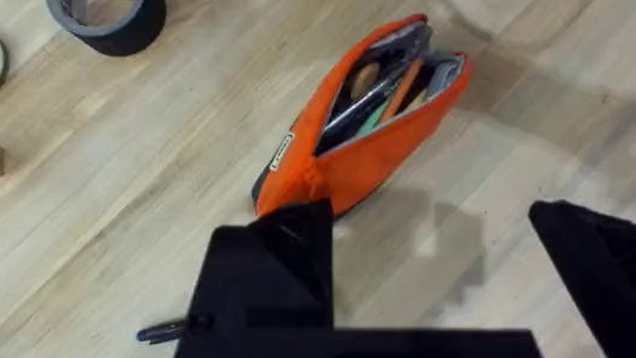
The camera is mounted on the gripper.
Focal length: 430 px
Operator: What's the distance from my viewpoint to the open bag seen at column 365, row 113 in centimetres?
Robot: 40 centimeters
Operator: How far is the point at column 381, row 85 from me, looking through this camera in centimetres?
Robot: 40 centimeters
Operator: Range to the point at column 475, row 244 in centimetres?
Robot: 41 centimeters
